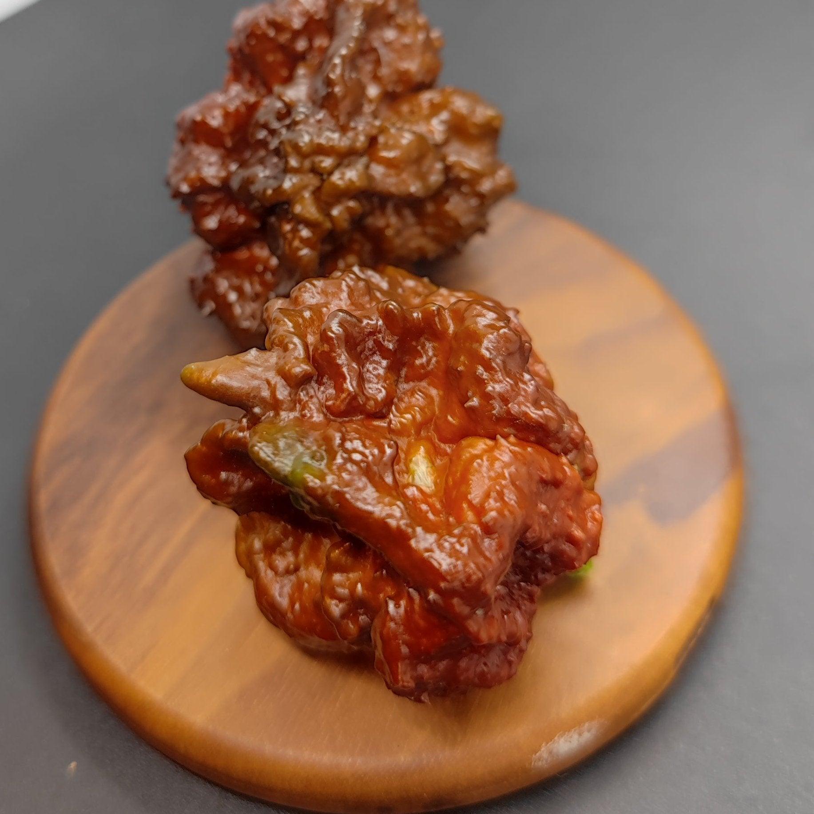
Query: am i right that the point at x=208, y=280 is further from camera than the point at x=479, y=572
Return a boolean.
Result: true
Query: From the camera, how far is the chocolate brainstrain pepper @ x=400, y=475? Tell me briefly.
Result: About 0.14 meters.
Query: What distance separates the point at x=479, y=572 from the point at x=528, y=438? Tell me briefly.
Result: I get 0.02 meters.
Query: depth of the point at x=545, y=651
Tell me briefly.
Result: Looks like 0.16 meters.
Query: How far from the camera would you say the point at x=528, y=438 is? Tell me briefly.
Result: Looks like 0.14 meters.
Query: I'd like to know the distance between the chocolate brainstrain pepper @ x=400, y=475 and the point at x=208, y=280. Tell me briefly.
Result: Around 0.06 meters.
